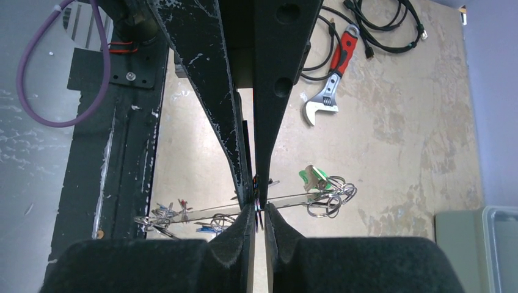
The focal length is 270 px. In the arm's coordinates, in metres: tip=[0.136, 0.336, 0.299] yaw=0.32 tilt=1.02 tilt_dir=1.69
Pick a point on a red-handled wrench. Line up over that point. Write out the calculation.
Red-handled wrench: pixel (322, 102)
Where the gripper would land: (205, 196)
Gap right in the image ≈ 0.210 m
Gap up in the image ≈ 0.176 m
Image right, in the arm's axes = (cos(yaw), sin(yaw)) = (cos(0.32), sin(0.32)) = (0.949, 0.315)
Image up, in the arm's axes = (-sin(yaw), cos(yaw)) = (-0.315, 0.949)
Move = gap right · image right + gap up · image up = 0.210 · (0.949, 0.315) + 0.176 · (-0.315, 0.949) = (0.144, 0.233) m
Goal = tip + move = (0.136, 0.336) + (0.144, 0.233) = (0.280, 0.569) m
Length of the move = √(0.144² + 0.233²) = 0.274 m
Lined up to begin with (within 0.02 m)? 0.274 ≥ 0.02, so no
